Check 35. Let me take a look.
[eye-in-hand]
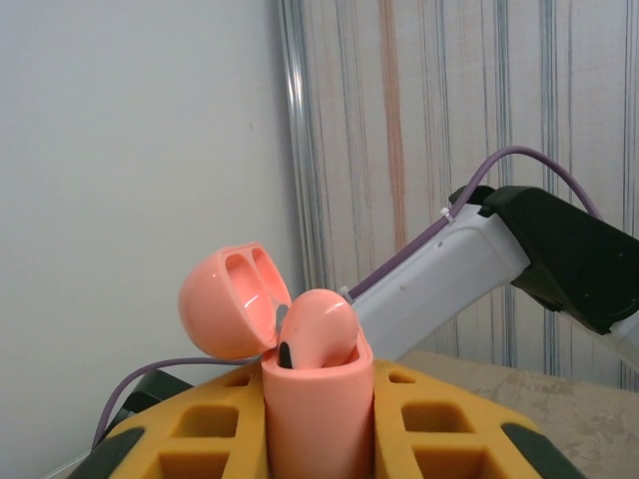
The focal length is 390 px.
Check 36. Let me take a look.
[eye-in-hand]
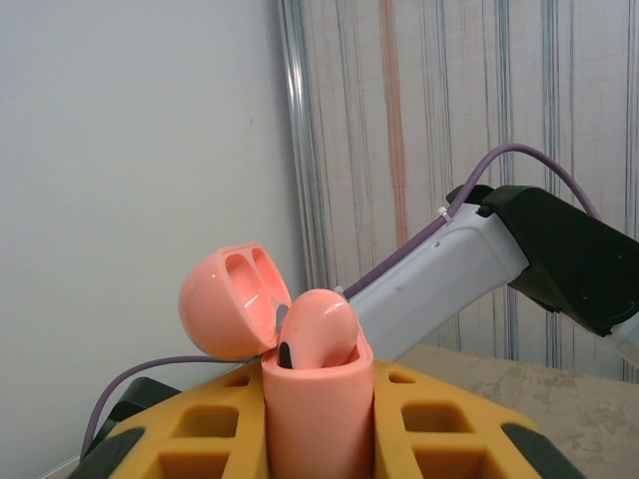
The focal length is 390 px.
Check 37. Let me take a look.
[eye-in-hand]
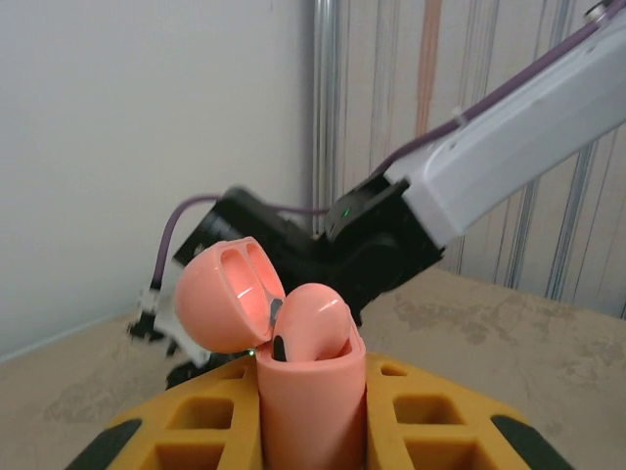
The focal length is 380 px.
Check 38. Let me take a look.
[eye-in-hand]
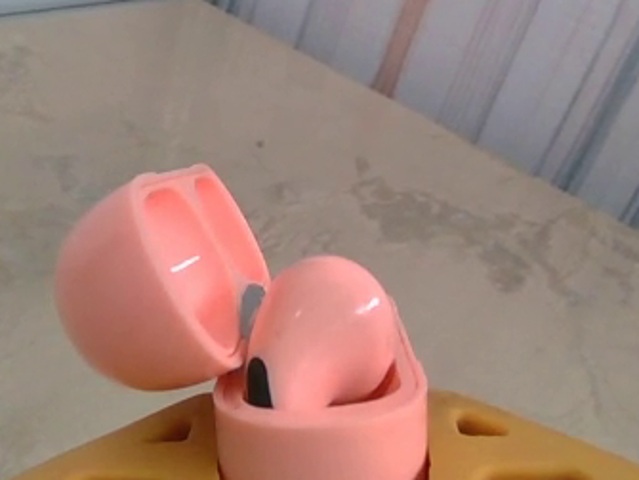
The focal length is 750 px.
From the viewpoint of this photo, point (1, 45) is fifty-nine centimetres away.
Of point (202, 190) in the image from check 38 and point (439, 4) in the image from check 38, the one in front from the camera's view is point (202, 190) in the image from check 38.
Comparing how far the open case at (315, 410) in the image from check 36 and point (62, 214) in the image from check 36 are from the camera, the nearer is the open case at (315, 410) in the image from check 36.
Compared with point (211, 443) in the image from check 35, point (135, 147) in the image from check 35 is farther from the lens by sixty-seven centimetres.
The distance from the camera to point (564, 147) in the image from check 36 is sixty-eight centimetres.
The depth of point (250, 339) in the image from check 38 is eight centimetres.
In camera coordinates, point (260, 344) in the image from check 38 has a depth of seven centimetres.
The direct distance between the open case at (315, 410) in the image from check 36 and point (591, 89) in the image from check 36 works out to seventy-eight centimetres.
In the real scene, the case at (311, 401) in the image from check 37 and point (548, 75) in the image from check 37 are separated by twenty-six centimetres, point to point.
